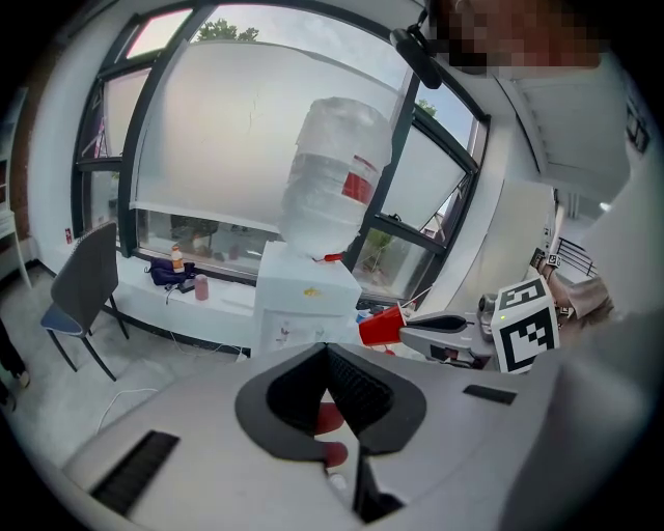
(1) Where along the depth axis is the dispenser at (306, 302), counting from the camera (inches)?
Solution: Estimated at 16.0 in.
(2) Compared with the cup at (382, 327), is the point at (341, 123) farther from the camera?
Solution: yes
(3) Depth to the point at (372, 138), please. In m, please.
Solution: About 0.314 m from the camera.
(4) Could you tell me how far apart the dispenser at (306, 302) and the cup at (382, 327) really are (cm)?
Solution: That's roughly 23.0 cm.
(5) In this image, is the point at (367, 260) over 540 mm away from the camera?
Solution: yes
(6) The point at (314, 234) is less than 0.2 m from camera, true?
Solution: no
